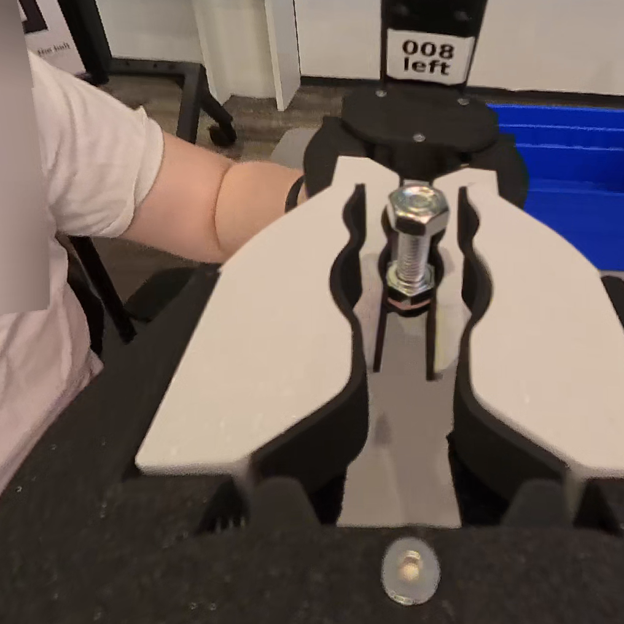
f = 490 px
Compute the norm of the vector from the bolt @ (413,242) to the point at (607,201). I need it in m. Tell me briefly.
Close to 0.365 m.

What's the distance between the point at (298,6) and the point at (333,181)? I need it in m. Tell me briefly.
The distance is about 2.933 m.

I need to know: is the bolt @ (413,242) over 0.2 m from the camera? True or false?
False.

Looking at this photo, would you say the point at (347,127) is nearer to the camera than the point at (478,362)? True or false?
False.

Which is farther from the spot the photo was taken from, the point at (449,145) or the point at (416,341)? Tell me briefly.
The point at (416,341) is the farther one.

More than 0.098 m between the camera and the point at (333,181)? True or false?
True.

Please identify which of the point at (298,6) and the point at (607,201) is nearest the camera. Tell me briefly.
That's the point at (607,201).

